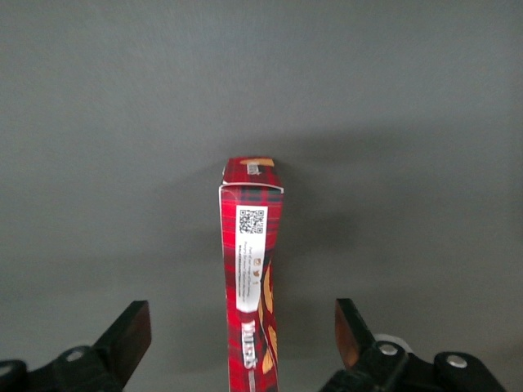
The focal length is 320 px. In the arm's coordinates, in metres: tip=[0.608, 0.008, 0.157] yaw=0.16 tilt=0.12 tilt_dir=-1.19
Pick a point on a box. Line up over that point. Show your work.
Box: pixel (252, 270)
Where the gripper would land: (242, 261)
Error right in the image: about 0.006 m
Error up in the image: about -0.007 m
Image right, in the arm's axes = (cos(yaw), sin(yaw)) = (cos(0.16), sin(0.16)) = (0.987, 0.159)
Image up, in the arm's axes = (-sin(yaw), cos(yaw)) = (-0.159, 0.987)
Move = error right * image right + error up * image up = 0.006 * (0.987, 0.159) + (-0.007) * (-0.159, 0.987) = (0.007, -0.006) m
New position = tip + move = (0.608, 0.008) + (0.007, -0.006) = (0.615, 0.002) m
Length of the move = sqrt(0.007^2 + (-0.006)^2) = 0.009 m
Lined up before the move (within 0.02 m)? 0.009 < 0.02, so yes
